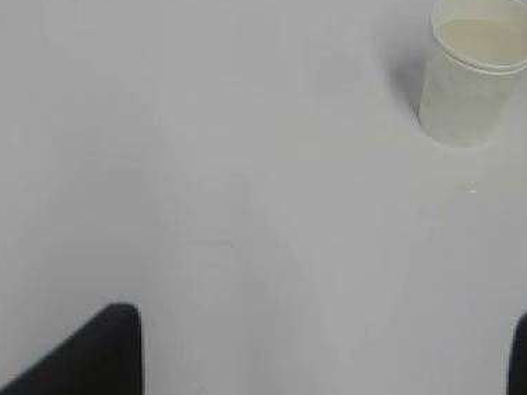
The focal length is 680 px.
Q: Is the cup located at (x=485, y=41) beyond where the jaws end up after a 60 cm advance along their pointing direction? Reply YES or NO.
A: NO
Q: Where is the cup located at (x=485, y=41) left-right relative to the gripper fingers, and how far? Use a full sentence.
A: In the left-right direction, the cup located at (x=485, y=41) is displaced from the claw by 9.7 cm to the right.
